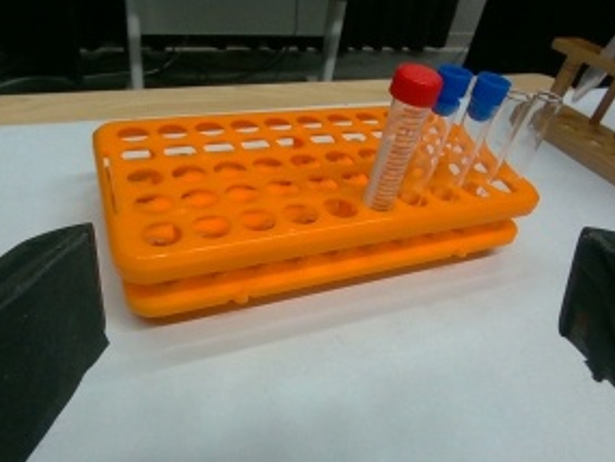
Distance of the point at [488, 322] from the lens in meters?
0.265 m
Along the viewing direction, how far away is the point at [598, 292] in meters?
0.080 m
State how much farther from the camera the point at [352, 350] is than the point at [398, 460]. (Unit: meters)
0.039 m
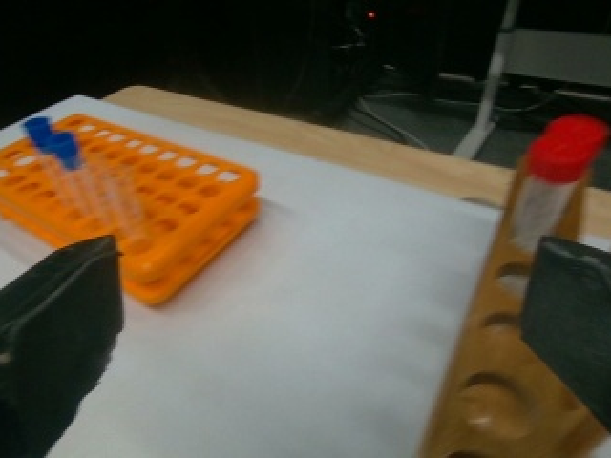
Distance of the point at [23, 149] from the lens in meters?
0.366 m
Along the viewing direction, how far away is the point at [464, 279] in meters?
0.292 m
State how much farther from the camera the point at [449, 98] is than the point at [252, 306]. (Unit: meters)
1.641 m
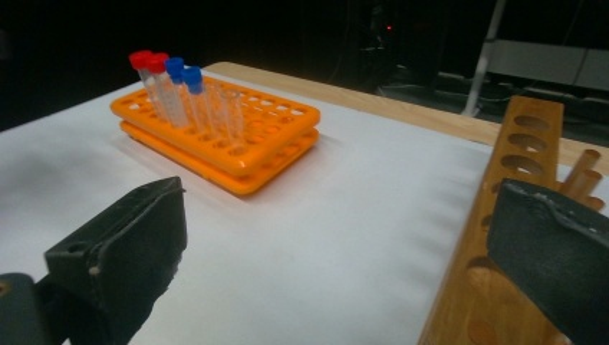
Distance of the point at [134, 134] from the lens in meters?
0.378 m
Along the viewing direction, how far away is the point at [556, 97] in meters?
1.698 m
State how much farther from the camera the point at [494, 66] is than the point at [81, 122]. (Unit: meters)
1.005 m
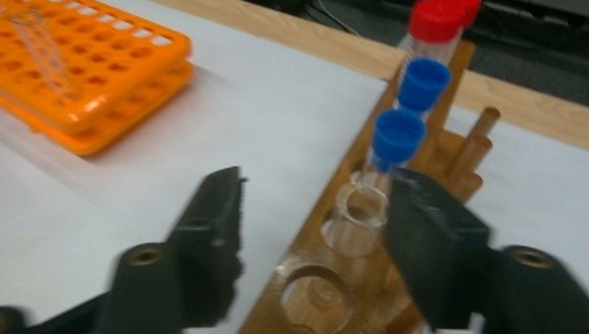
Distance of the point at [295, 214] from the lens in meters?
0.238 m
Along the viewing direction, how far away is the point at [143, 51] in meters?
0.277 m
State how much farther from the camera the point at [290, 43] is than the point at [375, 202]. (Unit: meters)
0.294 m
